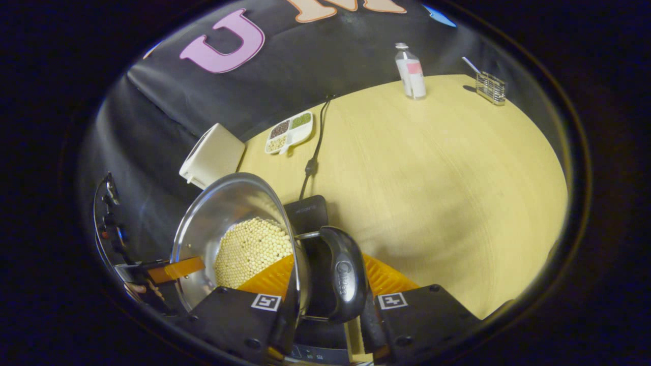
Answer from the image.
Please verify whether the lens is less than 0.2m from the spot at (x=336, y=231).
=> Yes
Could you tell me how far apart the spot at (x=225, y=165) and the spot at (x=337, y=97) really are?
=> My estimate is 424mm.
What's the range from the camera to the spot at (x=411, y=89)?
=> Depth: 289mm.
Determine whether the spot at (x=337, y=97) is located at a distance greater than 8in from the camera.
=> Yes
